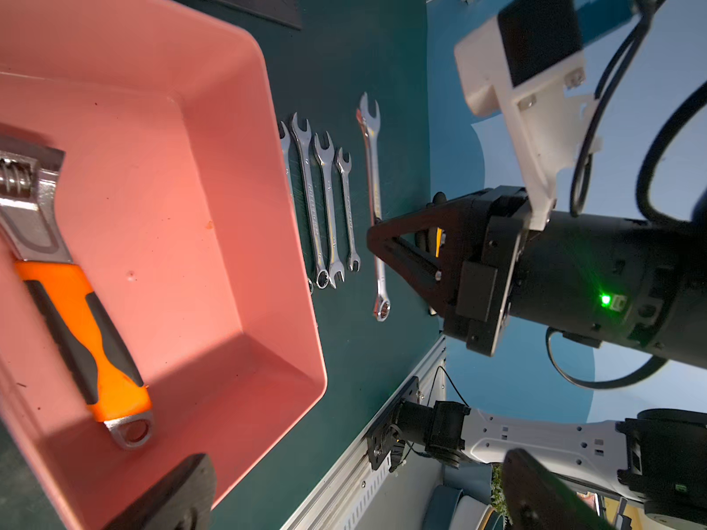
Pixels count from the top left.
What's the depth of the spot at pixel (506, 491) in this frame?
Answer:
8.3 cm
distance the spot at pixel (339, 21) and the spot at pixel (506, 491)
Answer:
44.0 cm
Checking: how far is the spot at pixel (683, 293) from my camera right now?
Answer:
11.3 cm
